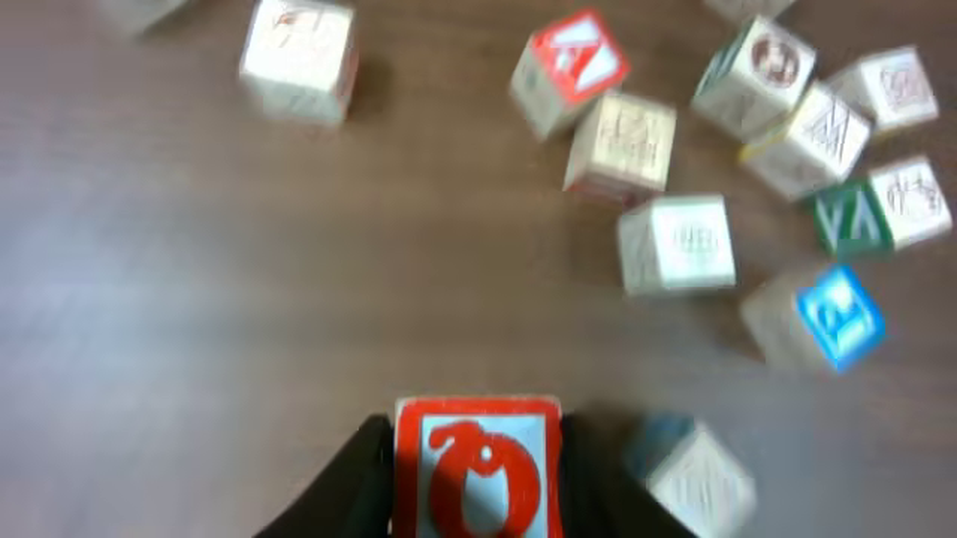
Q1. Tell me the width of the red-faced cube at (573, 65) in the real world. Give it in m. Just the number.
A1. 0.045

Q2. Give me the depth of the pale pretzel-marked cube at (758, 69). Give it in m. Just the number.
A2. 0.191

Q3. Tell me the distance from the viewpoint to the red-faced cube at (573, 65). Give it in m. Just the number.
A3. 0.180

